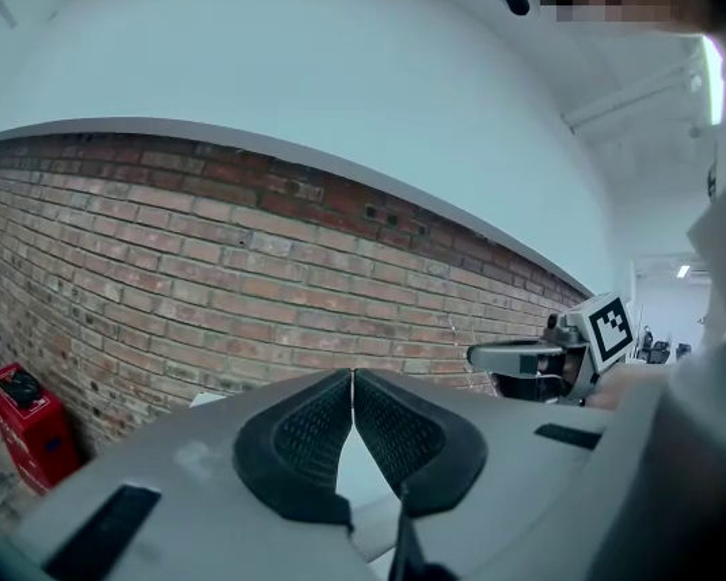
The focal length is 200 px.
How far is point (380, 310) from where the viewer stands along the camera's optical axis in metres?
0.64

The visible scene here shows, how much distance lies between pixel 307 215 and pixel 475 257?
660mm

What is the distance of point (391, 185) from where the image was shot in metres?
0.51

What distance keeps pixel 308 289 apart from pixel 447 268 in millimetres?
491

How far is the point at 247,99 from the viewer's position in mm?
318

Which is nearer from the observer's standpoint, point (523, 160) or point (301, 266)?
point (301, 266)

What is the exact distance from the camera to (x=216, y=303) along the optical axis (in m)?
0.47

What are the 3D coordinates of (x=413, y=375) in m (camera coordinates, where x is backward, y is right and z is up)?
(-0.702, 0.179, -0.301)

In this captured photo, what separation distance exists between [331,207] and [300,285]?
0.24 metres

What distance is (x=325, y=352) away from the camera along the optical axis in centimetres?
58.4

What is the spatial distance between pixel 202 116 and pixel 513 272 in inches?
50.22

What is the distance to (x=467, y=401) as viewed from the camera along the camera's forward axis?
2.68 inches

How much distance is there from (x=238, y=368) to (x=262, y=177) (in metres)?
0.54

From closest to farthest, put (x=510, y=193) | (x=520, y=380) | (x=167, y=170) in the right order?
(x=520, y=380), (x=167, y=170), (x=510, y=193)

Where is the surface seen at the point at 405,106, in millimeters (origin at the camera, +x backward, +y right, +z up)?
(-457, 134, 528)

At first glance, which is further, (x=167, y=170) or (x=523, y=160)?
(x=523, y=160)

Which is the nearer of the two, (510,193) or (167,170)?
(167,170)

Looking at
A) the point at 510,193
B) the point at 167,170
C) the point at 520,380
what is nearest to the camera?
the point at 520,380

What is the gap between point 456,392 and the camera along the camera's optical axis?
76 mm

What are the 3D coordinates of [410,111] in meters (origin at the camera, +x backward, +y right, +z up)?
(-0.464, 0.149, 0.513)

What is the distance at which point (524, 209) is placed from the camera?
67.1 centimetres

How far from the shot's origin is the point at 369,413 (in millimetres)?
93

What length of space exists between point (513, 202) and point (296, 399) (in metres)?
0.90
